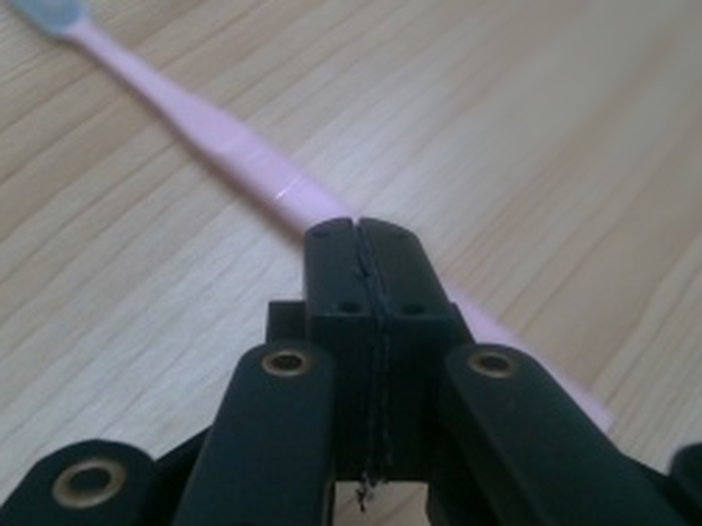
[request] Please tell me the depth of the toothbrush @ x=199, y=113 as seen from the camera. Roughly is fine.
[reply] 6 in
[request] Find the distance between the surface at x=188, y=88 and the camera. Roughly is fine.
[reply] 6 in
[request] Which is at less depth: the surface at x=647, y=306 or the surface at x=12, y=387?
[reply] the surface at x=12, y=387
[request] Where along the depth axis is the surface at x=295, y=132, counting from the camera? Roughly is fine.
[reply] 6 in
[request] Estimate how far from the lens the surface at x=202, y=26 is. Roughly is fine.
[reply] 7 in
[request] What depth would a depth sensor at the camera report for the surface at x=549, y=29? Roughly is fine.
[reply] 7 in
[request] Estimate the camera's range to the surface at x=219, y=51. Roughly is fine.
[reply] 6 in
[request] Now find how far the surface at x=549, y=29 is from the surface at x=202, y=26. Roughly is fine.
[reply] 4 in
